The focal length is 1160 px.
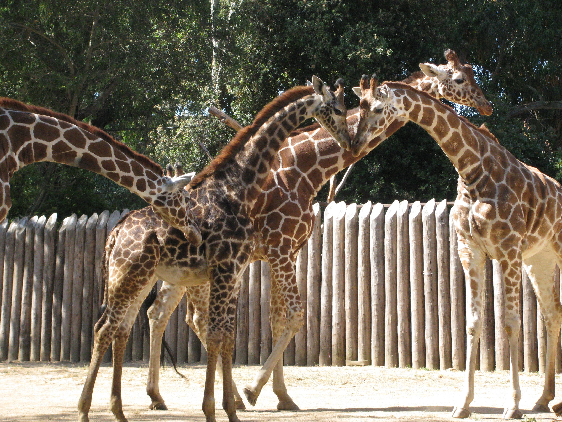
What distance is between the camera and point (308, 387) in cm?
1320

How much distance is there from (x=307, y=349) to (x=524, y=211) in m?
6.45

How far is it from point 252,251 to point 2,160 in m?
2.53

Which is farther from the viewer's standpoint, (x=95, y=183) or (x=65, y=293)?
(x=95, y=183)

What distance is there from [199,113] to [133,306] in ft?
68.7

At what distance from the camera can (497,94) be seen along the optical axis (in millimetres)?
32758

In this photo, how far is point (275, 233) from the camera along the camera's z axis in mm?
11352

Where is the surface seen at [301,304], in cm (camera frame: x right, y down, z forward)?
(20, 91, 1131)

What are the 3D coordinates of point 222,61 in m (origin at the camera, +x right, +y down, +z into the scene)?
(-1.41, -3.57, 27.70)

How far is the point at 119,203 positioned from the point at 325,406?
57.5 feet

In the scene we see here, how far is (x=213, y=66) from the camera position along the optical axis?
29593mm

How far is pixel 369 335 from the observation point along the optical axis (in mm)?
15907

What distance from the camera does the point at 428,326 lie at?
1519 cm

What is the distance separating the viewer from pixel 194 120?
1253 inches

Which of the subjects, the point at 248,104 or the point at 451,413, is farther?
the point at 248,104

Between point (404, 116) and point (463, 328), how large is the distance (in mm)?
4964

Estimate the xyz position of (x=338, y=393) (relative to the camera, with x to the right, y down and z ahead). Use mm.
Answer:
(619, 1954, 12446)

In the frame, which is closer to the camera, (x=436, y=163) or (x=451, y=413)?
(x=451, y=413)

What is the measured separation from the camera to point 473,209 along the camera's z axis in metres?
10.6

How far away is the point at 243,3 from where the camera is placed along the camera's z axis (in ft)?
98.7

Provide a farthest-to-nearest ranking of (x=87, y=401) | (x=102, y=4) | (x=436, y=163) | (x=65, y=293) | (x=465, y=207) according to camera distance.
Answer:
(x=436, y=163), (x=102, y=4), (x=65, y=293), (x=465, y=207), (x=87, y=401)

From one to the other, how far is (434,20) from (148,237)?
21.5 meters

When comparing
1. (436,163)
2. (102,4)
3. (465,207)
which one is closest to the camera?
(465,207)
